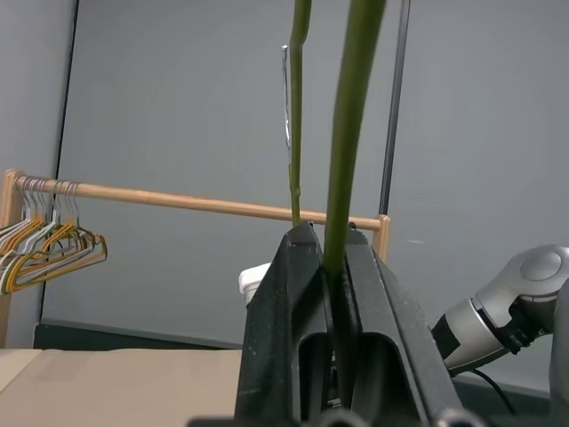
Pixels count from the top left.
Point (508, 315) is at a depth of 35 cm.
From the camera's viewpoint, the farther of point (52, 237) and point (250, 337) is point (52, 237).
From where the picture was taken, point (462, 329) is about 37 cm away.
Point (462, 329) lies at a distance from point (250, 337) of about 38 cm.
